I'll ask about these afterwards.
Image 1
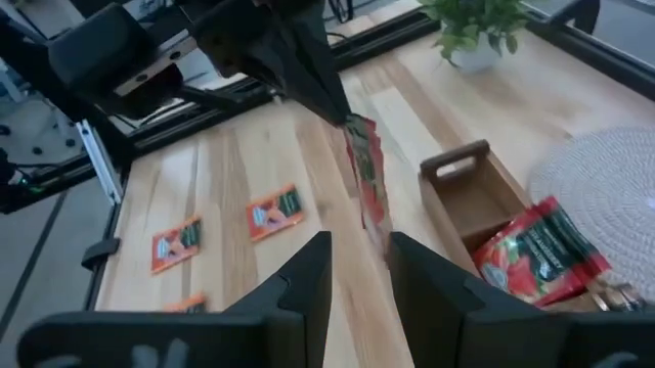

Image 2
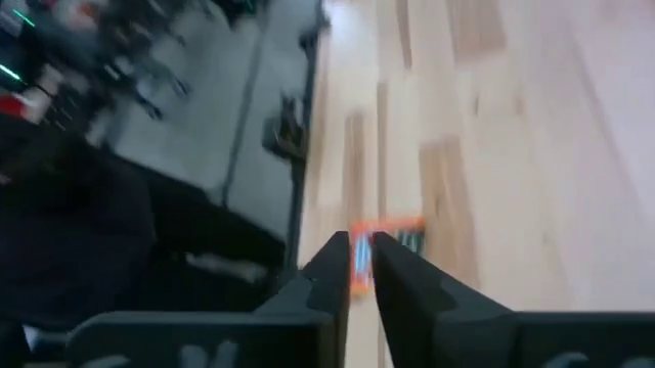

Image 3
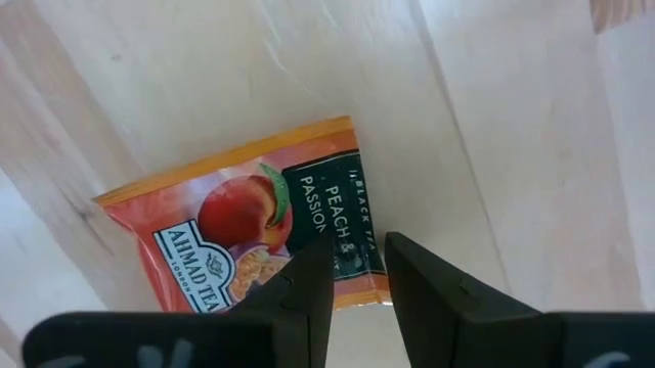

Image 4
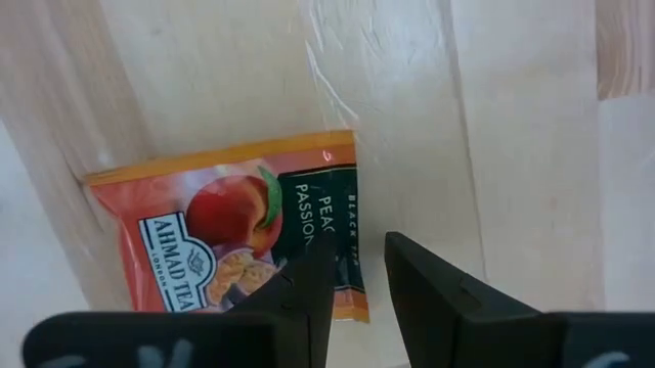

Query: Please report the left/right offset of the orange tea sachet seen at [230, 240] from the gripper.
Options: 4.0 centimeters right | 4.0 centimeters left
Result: 4.0 centimeters left
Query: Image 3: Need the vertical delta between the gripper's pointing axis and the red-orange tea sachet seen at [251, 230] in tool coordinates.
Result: 0.7 centimeters up
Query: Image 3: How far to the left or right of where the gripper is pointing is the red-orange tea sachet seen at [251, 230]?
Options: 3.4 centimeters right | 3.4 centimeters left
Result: 3.4 centimeters left
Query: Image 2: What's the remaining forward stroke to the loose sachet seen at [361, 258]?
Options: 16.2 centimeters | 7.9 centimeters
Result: 16.2 centimeters
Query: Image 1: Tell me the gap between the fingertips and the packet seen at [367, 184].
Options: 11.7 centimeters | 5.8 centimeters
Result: 5.8 centimeters
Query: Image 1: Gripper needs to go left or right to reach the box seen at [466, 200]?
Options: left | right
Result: right
